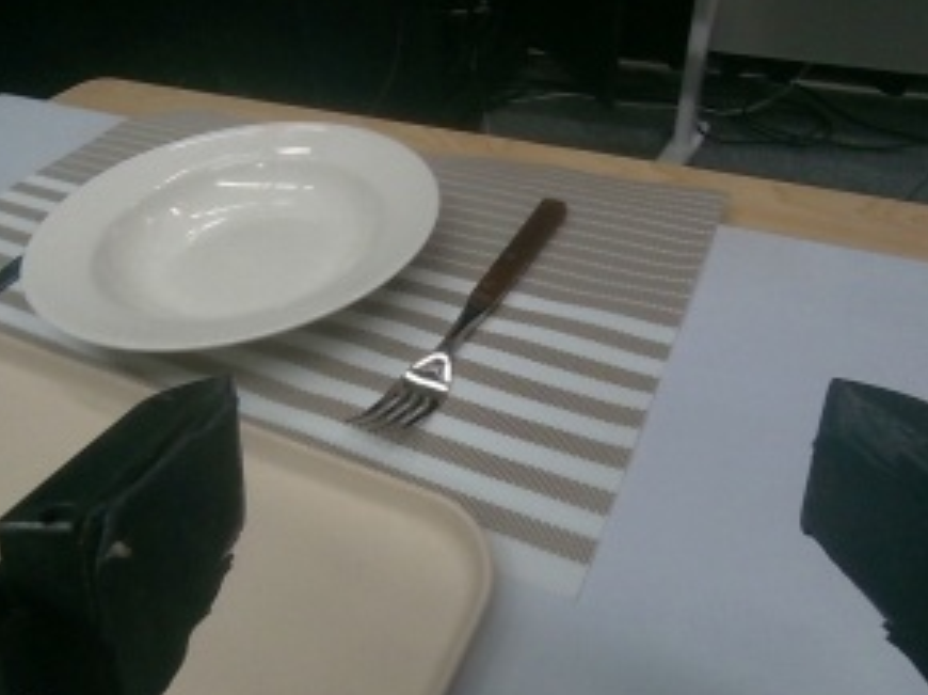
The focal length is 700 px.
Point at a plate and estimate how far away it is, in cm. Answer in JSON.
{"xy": [248, 225], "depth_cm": 40.7}
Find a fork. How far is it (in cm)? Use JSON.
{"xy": [417, 389], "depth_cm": 31.0}
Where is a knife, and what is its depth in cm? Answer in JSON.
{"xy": [4, 277], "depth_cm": 39.4}
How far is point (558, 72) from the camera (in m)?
2.092
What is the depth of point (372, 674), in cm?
21.9
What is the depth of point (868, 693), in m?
0.208
